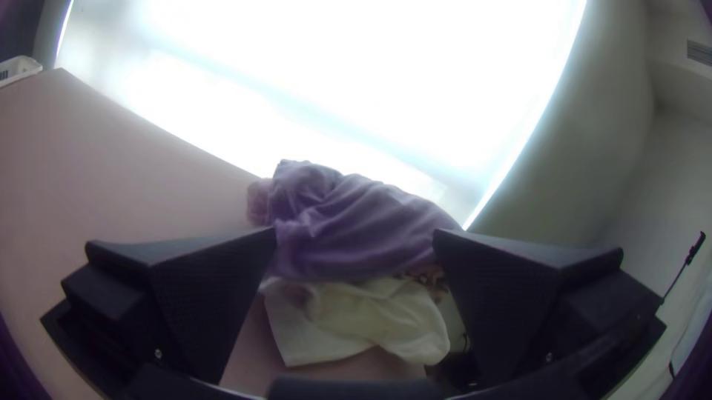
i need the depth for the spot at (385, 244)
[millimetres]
308
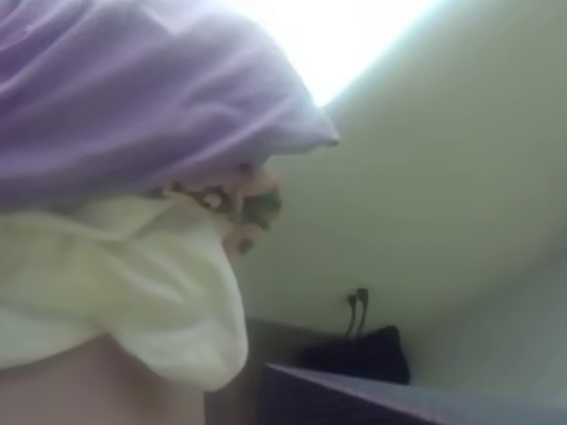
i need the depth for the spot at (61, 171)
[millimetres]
311
